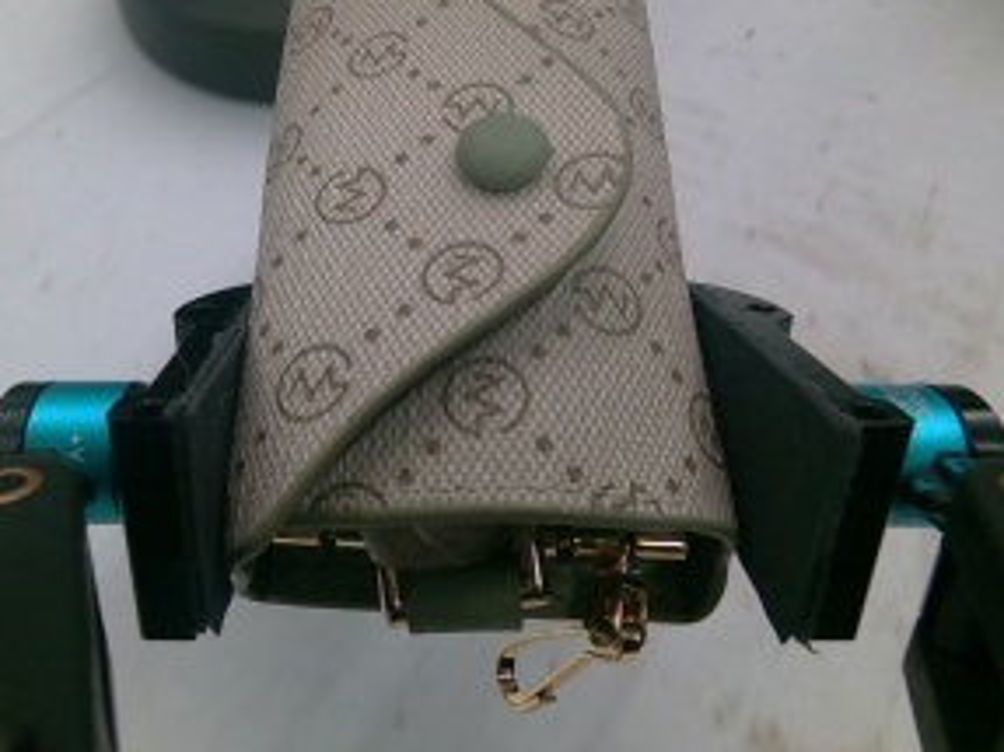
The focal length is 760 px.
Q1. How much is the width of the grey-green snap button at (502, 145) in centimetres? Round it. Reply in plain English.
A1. About 1 cm.

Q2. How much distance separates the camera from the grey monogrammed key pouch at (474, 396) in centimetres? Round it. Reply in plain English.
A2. I'd estimate 8 cm.

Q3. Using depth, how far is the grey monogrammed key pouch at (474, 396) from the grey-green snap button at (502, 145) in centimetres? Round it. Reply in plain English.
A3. Close to 3 cm.

